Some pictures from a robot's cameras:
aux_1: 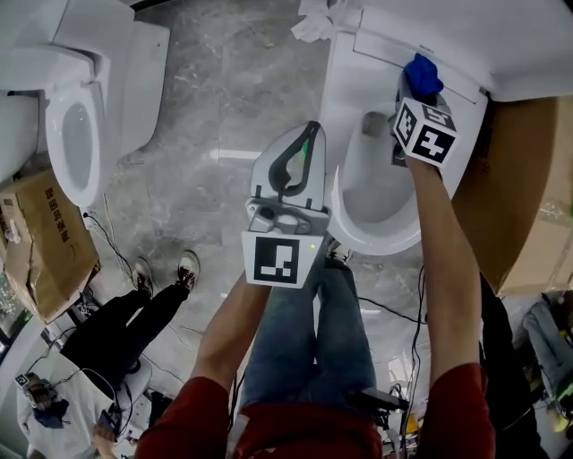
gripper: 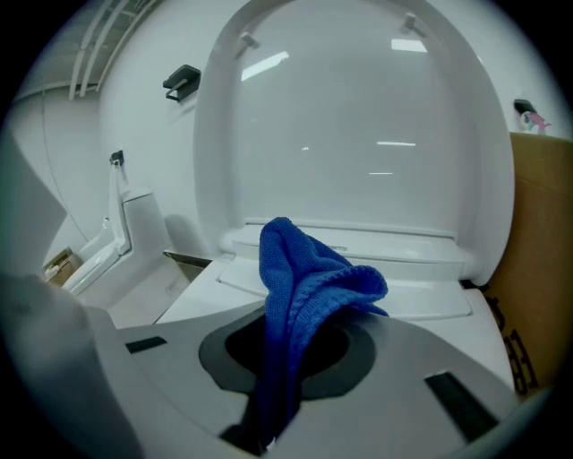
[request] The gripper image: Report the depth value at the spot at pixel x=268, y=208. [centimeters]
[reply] Close to 19.4 centimetres.
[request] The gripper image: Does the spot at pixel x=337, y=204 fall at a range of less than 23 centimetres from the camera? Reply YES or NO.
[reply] YES
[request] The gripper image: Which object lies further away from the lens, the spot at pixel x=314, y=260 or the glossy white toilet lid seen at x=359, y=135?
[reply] The glossy white toilet lid seen at x=359, y=135 lies farther out.
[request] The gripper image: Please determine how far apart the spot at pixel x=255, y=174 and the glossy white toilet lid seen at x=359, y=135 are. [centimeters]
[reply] About 14.7 centimetres.
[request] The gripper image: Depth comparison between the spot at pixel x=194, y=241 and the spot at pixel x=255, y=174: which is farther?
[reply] The spot at pixel x=194, y=241 is the more distant one.
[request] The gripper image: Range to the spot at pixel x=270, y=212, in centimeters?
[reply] The spot at pixel x=270, y=212 sits about 19.5 centimetres away.
